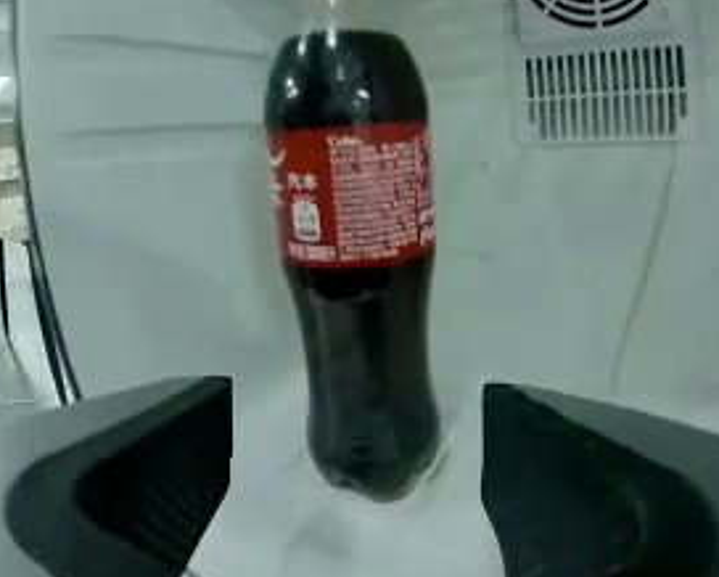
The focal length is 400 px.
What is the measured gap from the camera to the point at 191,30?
157mm

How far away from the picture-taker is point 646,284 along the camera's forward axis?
0.680 ft

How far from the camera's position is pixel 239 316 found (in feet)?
0.72

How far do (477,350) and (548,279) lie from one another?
0.07 m

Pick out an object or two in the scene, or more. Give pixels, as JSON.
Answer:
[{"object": "cola bottle", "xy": [352, 242]}]

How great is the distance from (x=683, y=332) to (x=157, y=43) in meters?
0.32

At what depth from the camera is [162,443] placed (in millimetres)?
73

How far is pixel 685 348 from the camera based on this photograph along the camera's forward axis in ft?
0.67

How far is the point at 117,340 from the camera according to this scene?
170 mm

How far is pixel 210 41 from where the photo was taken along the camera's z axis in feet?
0.55

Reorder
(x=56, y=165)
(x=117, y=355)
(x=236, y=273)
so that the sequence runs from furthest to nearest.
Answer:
(x=236, y=273) → (x=117, y=355) → (x=56, y=165)

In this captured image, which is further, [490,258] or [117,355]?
[490,258]

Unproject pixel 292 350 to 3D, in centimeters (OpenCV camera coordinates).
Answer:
(-4.2, 4.0, 25.3)

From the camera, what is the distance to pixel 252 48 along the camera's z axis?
0.610 ft

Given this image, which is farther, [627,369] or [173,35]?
[627,369]

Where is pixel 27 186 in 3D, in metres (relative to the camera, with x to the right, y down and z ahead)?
(-0.135, -0.035, 0.130)

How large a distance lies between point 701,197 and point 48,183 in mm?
317

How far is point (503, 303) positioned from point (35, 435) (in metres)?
0.25
